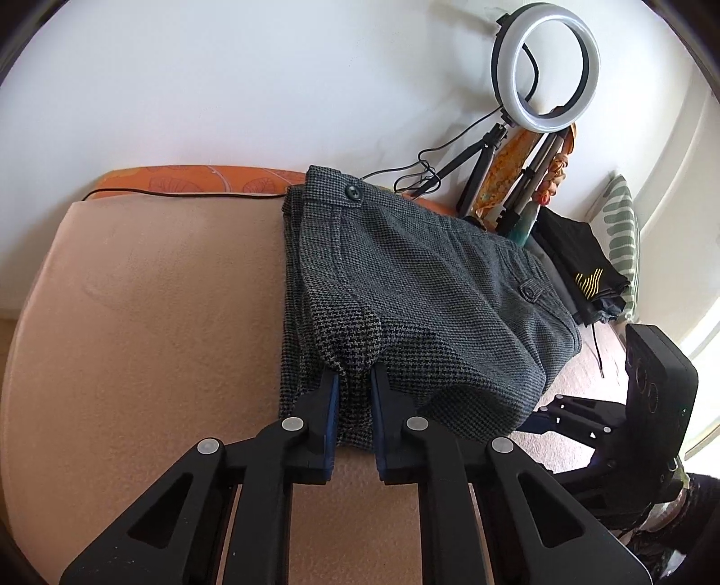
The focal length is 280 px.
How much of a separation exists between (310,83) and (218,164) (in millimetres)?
161

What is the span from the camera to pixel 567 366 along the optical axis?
0.974 ft

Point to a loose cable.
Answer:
(419, 176)

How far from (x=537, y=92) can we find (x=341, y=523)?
64.8cm

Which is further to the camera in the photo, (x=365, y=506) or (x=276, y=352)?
(x=276, y=352)

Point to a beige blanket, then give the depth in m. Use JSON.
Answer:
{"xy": [149, 315], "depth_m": 0.143}

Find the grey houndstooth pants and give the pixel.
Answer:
(419, 288)

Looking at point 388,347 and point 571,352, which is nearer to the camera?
point 388,347

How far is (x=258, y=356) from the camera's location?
0.161 metres

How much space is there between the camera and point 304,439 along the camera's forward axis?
2.79 inches

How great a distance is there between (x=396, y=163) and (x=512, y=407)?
38.8 cm

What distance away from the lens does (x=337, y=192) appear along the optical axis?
0.685 ft

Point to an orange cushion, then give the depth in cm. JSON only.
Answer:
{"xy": [194, 180], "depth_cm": 26.7}

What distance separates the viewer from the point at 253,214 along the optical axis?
257 millimetres

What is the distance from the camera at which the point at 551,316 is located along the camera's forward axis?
0.285 meters

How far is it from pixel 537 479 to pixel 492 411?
0.086 meters

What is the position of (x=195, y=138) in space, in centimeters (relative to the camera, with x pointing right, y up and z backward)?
(-20.6, 20.5, -26.8)

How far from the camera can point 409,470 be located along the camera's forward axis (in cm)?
6.2

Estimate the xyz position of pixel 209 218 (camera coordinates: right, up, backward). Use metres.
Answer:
(-0.138, 0.076, -0.228)

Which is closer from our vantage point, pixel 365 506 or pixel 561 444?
pixel 365 506

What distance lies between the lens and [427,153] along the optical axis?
399 millimetres

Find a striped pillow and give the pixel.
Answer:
(623, 225)

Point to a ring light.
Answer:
[547, 68]
